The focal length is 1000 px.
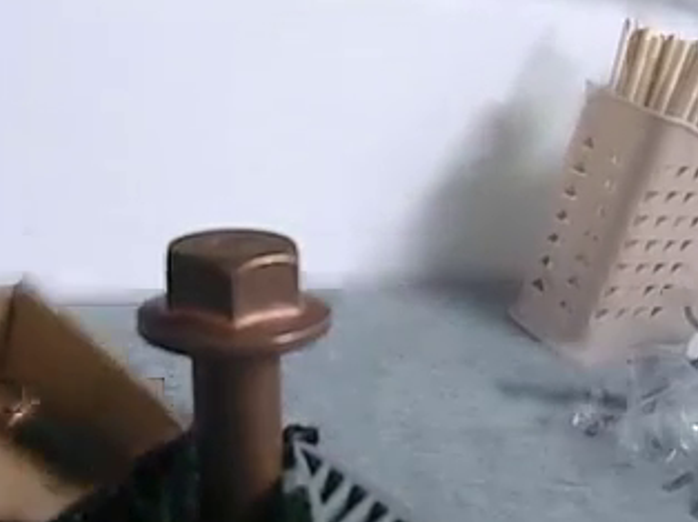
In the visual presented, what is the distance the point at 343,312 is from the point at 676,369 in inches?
8.53

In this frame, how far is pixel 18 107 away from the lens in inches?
18.92

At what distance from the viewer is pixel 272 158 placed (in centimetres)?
58.5

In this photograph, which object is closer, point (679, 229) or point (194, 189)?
point (194, 189)

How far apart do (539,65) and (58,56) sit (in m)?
0.334

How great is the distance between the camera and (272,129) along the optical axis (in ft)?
1.890

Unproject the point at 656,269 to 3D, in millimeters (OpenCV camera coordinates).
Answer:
(207, 7, 695)

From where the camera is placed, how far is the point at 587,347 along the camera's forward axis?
682mm

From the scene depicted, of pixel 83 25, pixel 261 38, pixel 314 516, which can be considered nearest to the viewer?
pixel 314 516

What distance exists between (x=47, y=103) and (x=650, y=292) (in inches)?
16.75

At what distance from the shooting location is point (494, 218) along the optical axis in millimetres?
723

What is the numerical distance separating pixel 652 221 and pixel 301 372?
0.272 metres

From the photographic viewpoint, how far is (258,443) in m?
0.111

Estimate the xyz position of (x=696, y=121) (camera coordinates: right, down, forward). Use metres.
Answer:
(0.247, -0.099, 0.745)

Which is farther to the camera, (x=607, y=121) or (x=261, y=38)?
(x=607, y=121)

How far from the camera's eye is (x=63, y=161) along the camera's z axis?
0.505m

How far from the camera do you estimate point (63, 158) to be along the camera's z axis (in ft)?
1.657

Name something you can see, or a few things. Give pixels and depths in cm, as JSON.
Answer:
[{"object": "copper bolt", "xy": [234, 309], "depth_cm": 10.9}]
